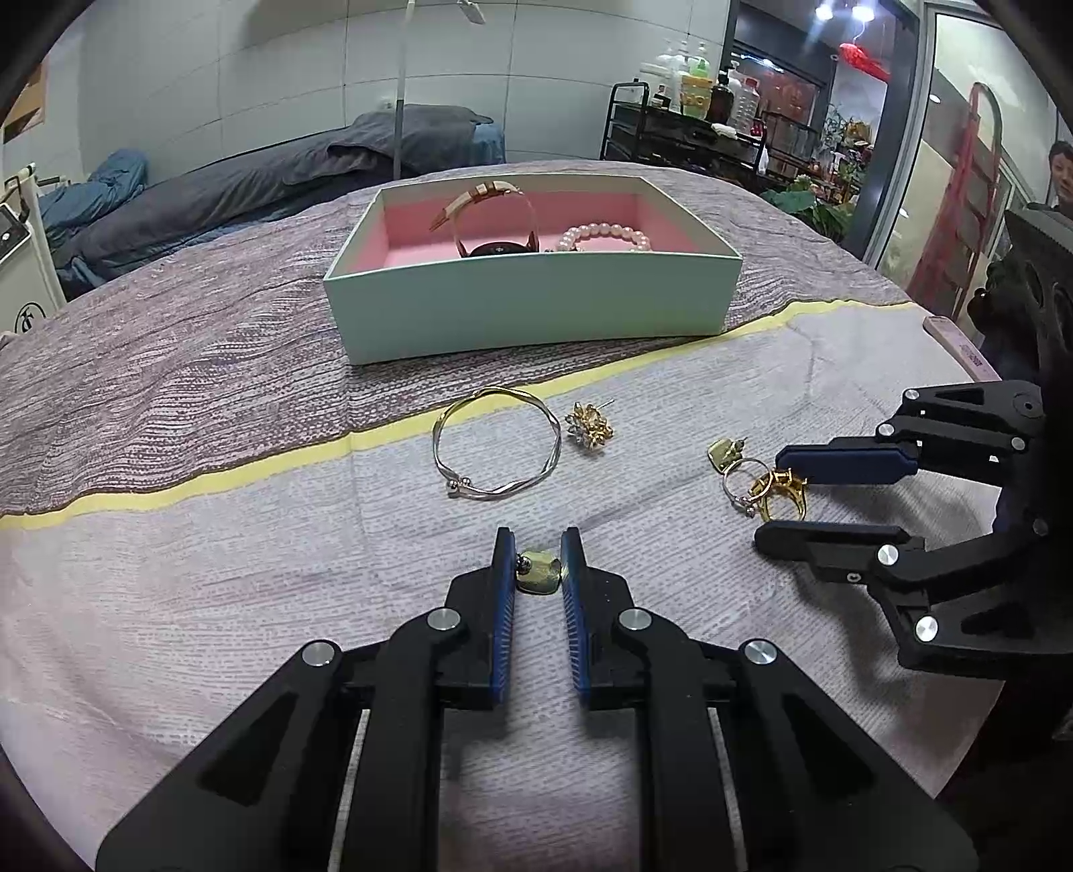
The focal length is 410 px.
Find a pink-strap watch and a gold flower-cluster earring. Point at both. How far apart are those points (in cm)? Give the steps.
Pink-strap watch: pixel (497, 222), depth ≈ 27.6 cm
Gold flower-cluster earring: pixel (591, 426), depth ≈ 14.9 cm
Offset across the image ≈ 16.1 cm
Depth offset = 27.6 - 14.9 = 12.7 cm
Distance = √(offset across the image² + depth offset²) = √(16.1² + 12.7²) = 20.5 cm
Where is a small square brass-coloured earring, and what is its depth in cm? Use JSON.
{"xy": [540, 571], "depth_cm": 11.9}
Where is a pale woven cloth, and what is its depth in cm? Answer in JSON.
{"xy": [202, 604], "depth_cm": 9.9}
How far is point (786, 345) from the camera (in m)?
0.199
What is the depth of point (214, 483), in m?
0.135
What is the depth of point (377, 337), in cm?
17.6
